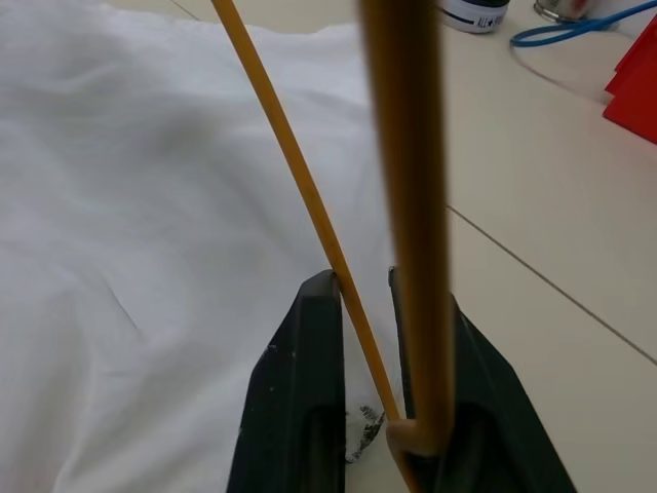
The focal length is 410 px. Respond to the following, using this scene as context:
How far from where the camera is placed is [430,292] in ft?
0.205

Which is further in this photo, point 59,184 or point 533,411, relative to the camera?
point 59,184

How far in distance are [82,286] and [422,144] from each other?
5.12 inches

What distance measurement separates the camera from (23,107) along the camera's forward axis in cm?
19.5

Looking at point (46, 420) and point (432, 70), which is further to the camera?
point (46, 420)

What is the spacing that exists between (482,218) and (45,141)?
23.2cm

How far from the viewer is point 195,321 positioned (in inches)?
5.16

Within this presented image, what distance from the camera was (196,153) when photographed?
0.188 meters

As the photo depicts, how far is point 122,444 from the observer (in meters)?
0.110

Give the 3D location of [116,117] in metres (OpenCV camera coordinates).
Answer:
(-0.107, -0.067, 0.208)

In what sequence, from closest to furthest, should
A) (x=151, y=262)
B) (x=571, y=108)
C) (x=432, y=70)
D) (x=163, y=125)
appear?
(x=432, y=70), (x=151, y=262), (x=163, y=125), (x=571, y=108)

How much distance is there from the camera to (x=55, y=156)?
18.1 cm

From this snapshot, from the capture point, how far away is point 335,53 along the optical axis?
0.987 feet

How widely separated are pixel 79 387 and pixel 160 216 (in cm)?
7.2

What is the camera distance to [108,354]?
120mm

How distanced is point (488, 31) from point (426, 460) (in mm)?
447

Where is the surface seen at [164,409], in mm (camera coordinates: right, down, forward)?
(-46, 47, 116)

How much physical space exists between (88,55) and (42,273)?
0.150 m

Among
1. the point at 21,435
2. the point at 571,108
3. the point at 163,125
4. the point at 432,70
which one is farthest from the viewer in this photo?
the point at 571,108

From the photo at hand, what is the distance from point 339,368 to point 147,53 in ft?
0.804

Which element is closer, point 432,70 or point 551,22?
point 432,70

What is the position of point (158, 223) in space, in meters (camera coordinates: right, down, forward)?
(-0.066, -0.009, 0.161)

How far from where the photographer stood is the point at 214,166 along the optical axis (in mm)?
182
